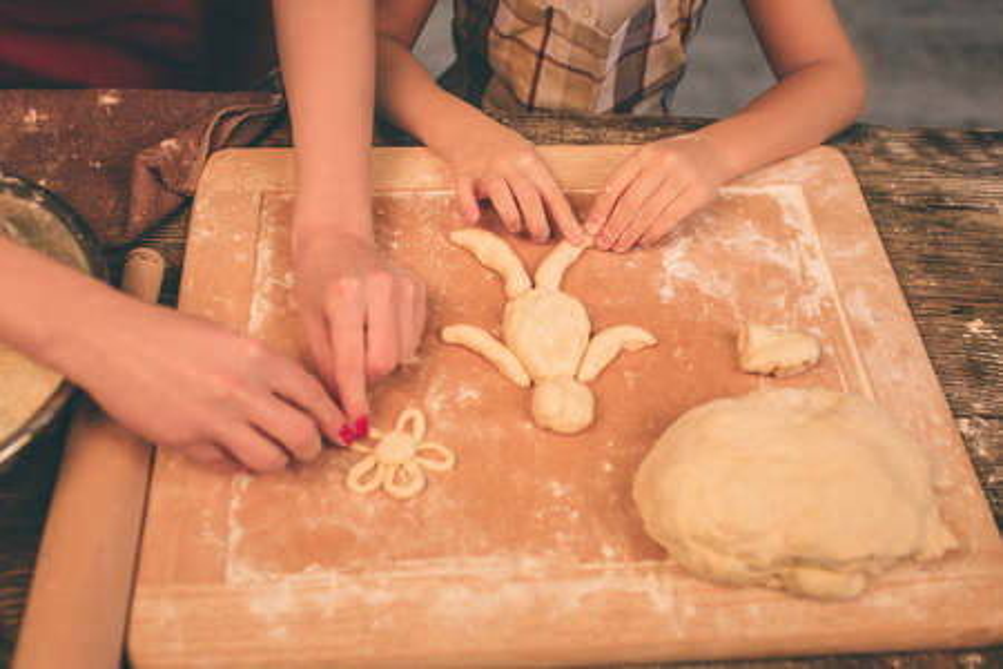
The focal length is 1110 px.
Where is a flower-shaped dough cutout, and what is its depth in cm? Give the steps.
Pixel: (400, 460)
Endpoints: (346, 485), (440, 444)
Span in the image = √((440 − 346)² + (485 − 444)²) = 103 px
Actual span ≈ 6.6 cm
Depth = focal length × actual span ÷ span in the image = 1110 × 6.6 ÷ 103 = 71.1 cm
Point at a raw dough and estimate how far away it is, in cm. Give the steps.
Pixel: (790, 493)
Endpoints: (636, 482), (935, 502)
Span in the image = √((935 − 636)² + (502 − 482)²) = 300 px
Actual span ≈ 18.2 cm
Depth = focal length × actual span ÷ span in the image = 1110 × 18.2 ÷ 300 = 67.3 cm
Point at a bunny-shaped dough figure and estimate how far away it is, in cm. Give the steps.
Pixel: (544, 333)
Endpoints: (478, 228), (593, 415)
Span in the image = √((593 − 478)² + (415 − 228)²) = 220 px
Actual span ≈ 15.3 cm
Depth = focal length × actual span ÷ span in the image = 1110 × 15.3 ÷ 220 = 77.2 cm
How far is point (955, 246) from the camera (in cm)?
89.2
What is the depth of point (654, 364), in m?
0.789
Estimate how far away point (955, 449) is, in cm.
75.8
